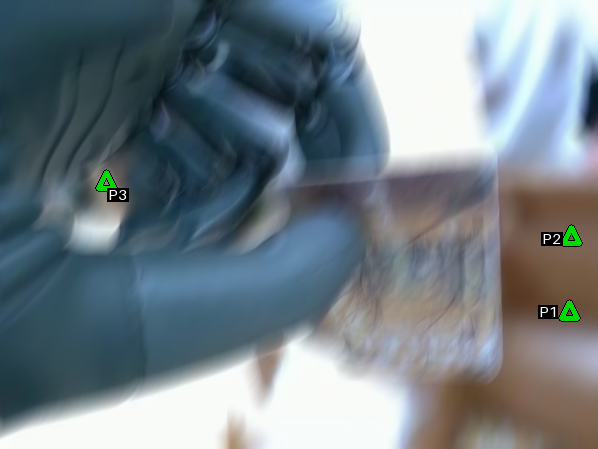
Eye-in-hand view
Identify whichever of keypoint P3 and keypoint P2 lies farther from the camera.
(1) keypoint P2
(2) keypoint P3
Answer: 2
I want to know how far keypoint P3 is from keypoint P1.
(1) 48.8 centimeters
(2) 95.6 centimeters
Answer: 2
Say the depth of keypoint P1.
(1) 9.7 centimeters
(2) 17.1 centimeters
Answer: 2
